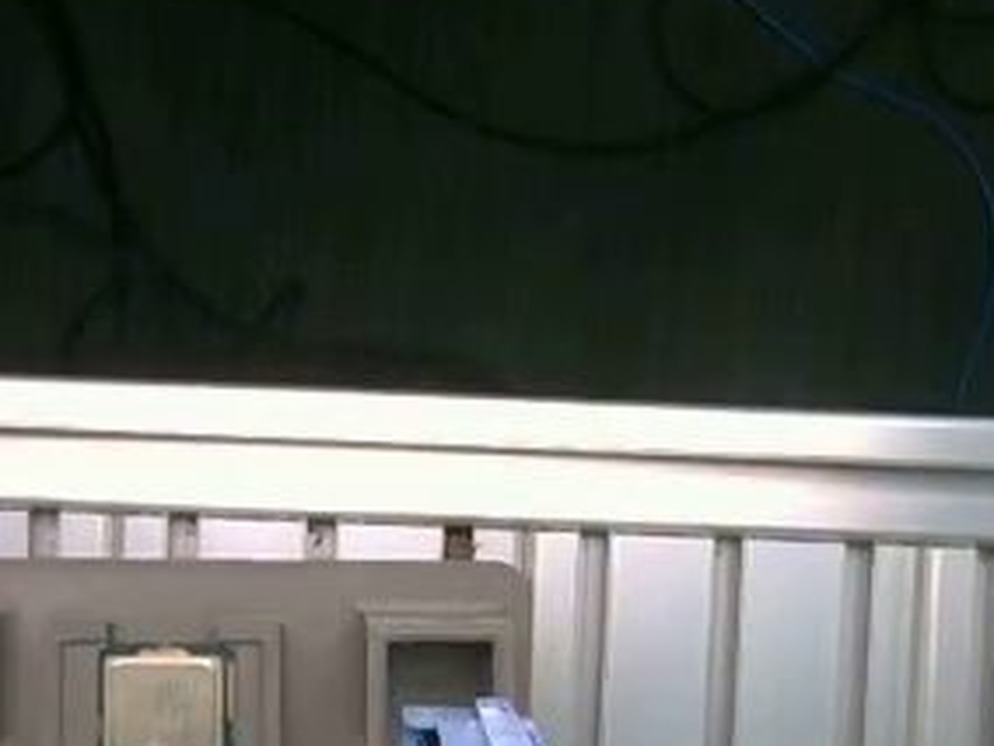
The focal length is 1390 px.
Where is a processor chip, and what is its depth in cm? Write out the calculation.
Location: (159, 688)
Endpoints: (103, 712), (225, 712)
Size in the image = 225 - 103 = 122 px
Real size: about 3.4 cm
Depth = focal length * real size / size in the image = 1390 * 3.4 / 122 = 38.7 cm
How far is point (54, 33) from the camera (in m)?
1.201
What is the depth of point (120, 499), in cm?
39.9
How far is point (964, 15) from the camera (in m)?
1.243
